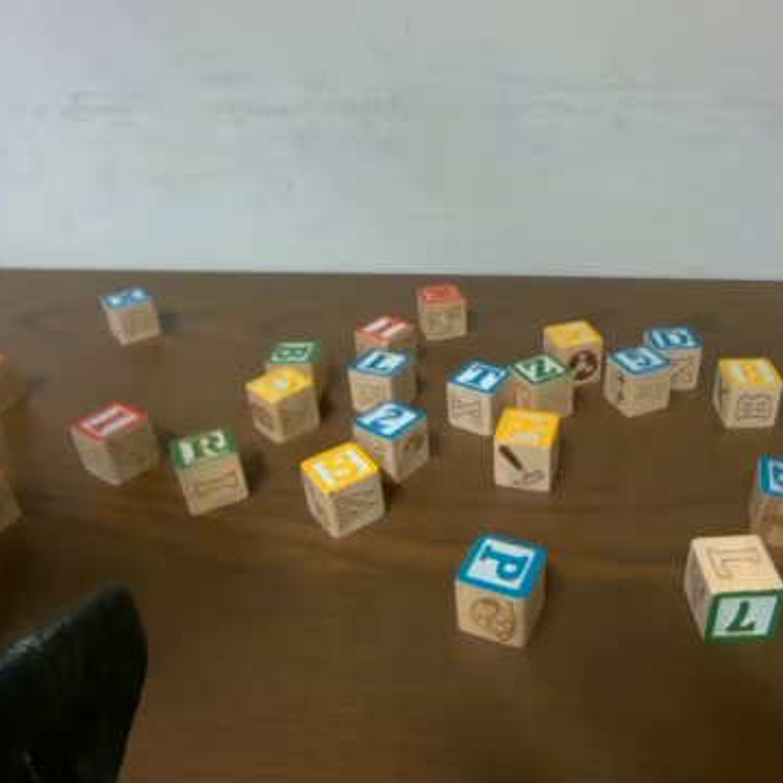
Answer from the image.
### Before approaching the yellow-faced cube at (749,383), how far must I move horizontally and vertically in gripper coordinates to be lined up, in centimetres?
Right: 15 centimeters; down: 10 centimeters.

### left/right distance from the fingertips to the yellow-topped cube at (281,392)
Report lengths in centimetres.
Left: 12 centimeters.

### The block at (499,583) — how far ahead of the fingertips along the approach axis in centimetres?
Approximately 15 centimeters.

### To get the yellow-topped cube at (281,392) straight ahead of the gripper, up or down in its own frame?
Down.

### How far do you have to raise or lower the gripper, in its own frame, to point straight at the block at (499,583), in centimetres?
Down: 12 centimeters.

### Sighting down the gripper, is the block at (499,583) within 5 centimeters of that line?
No.

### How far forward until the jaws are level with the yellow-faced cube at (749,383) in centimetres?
Approximately 30 centimeters.

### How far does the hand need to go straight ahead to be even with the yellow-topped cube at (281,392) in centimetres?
Approximately 30 centimeters.

